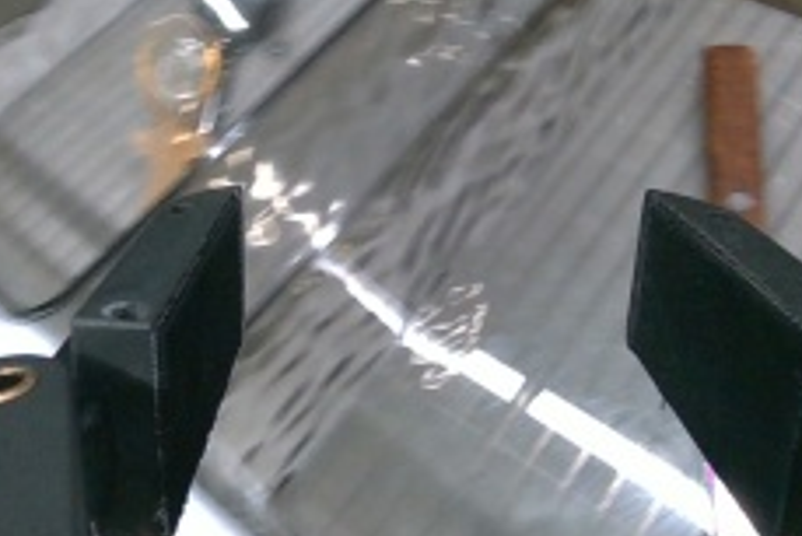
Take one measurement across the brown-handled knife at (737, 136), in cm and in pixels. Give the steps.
Real size ≈ 1.7 cm
Edge pixels: (707, 138), (763, 135)
Apparent size = √((763 − 707)² + (138 − 135)²) = 56 px
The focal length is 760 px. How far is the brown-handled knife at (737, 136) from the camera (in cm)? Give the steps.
Distance = focal length × real size ÷ apparent size = 760 × 1.7 ÷ 56 = 23.1 cm
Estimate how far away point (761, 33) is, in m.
0.266
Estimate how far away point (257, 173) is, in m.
0.192
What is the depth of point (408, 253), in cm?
19.5
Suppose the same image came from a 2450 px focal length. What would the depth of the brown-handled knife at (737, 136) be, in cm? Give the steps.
Distance = focal length × real size ÷ apparent size = 2450 × 1.7 ÷ 56 = 74.4 cm
